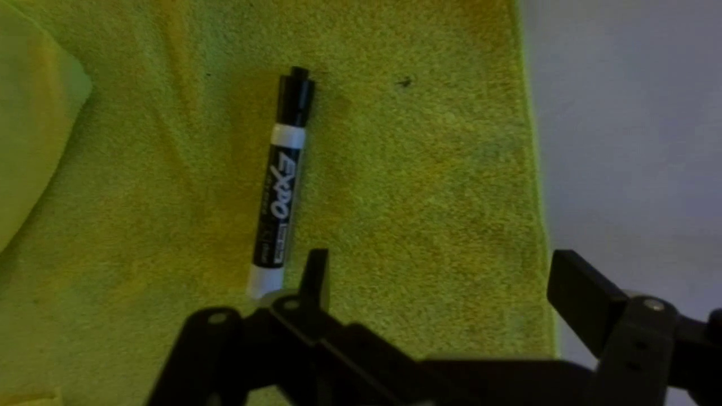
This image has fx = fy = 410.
depth reading for point 562,223 ... 21.0 cm
dist point 507,311 to point 562,223 ... 5.4 cm
lens-to-point 466,220 distance ... 21.5 cm
estimated depth of point 403,122 ... 21.1 cm
depth to point 152,57 ... 22.5 cm
point 507,311 distance from lens ... 22.0 cm
